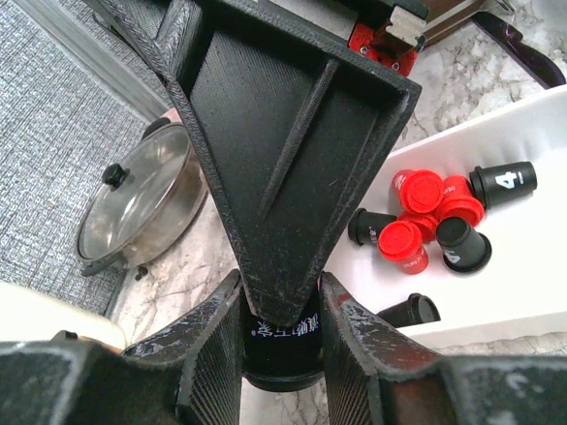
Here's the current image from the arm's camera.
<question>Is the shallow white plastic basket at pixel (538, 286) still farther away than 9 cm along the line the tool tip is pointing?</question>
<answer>no</answer>
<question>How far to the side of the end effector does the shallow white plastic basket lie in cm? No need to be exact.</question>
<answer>right 18 cm</answer>
